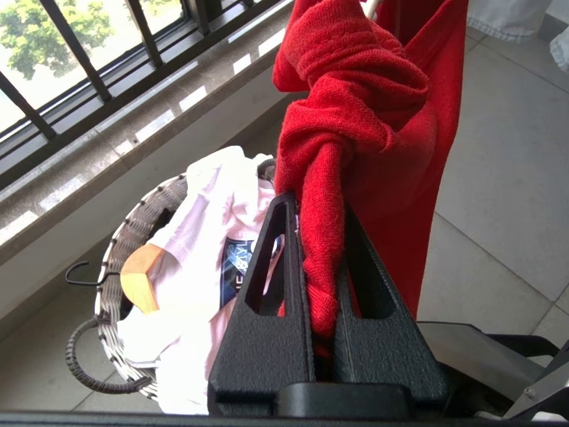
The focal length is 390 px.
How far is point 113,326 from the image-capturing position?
59.3cm

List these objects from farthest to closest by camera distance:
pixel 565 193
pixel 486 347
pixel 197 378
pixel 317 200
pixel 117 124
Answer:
1. pixel 565 193
2. pixel 117 124
3. pixel 486 347
4. pixel 197 378
5. pixel 317 200

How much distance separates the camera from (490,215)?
1.01 metres

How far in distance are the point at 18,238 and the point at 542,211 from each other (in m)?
1.21

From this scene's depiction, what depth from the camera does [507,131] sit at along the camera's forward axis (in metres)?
1.12

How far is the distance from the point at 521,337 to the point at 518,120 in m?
0.72

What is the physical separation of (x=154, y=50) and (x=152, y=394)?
0.63 m

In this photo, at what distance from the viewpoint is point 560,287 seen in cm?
92.3

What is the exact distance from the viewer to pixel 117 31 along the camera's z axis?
74.2 centimetres

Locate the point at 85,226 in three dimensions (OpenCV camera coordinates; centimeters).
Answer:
(-43.4, 2.8, 82.5)

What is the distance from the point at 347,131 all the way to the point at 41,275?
0.94m

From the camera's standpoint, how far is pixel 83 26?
0.68 metres

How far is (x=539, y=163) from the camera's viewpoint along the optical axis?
1071mm

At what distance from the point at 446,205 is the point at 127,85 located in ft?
2.69

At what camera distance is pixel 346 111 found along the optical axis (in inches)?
3.57

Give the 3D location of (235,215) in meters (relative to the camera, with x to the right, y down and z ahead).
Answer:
(-0.083, 0.004, 0.637)

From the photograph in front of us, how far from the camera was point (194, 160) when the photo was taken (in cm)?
96.8

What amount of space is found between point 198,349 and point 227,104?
576 mm

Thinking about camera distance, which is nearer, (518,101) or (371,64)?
(371,64)

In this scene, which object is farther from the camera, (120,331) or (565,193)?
(565,193)

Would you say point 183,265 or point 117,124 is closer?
point 183,265

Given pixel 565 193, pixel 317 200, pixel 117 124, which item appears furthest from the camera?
pixel 565 193

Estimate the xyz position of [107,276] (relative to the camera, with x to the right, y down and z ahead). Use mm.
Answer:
(-286, 102, 610)
